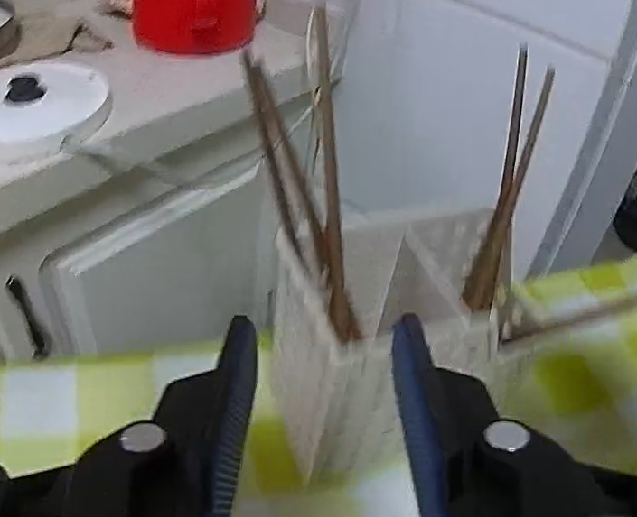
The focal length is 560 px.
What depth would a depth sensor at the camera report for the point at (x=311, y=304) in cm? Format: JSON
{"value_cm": 25}

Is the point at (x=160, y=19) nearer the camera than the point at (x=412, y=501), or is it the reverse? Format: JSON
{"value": "point at (x=412, y=501)"}

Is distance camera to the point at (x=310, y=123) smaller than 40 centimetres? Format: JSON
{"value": false}

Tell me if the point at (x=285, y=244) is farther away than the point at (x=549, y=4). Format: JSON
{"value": false}

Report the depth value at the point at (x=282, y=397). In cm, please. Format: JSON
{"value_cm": 34}

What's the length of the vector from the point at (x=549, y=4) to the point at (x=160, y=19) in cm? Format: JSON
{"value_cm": 38}

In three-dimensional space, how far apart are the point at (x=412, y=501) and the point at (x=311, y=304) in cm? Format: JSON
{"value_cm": 17}

